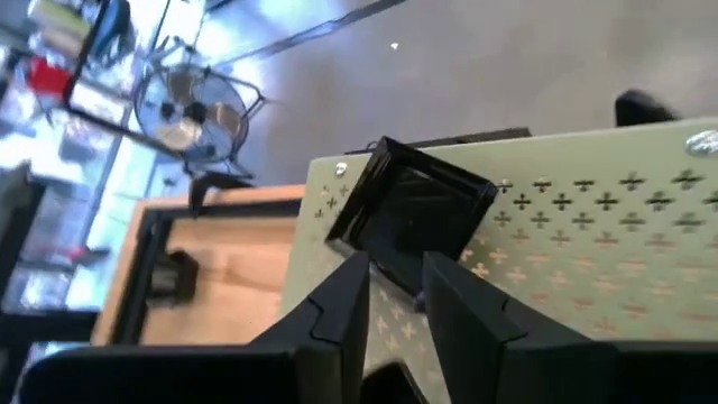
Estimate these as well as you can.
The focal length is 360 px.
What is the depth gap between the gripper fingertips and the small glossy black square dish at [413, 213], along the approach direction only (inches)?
Still 2.4in.

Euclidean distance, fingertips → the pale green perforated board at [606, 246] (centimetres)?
8.5cm away.

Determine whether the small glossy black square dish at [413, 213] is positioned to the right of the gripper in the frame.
Yes

